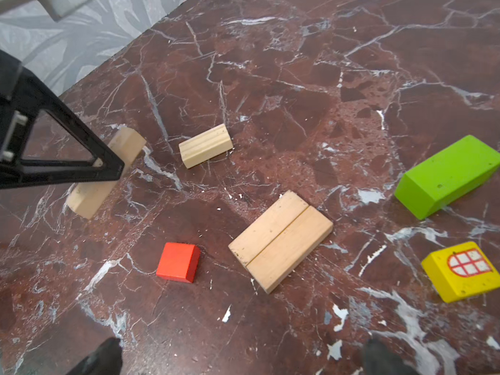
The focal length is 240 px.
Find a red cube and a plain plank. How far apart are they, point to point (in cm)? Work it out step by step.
Red cube: at (177, 267), depth: about 21.6 cm
Plain plank: at (290, 205), depth: about 21.8 cm
Gap in the image plane: about 11.2 cm
Depth gap = 21.8 - 21.6 = 0.2 cm
Straight-line distance = sqrt(gap in the image plane^2 + depth gap^2) = sqrt(11.2^2 + 0.2^2) = 11.2 cm
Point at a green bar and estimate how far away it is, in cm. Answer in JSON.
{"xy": [464, 165], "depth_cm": 18.2}
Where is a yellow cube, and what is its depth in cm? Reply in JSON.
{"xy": [461, 272], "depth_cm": 15.8}
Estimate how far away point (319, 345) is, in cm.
17.6
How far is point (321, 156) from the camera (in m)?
0.253
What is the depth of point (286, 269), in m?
0.192
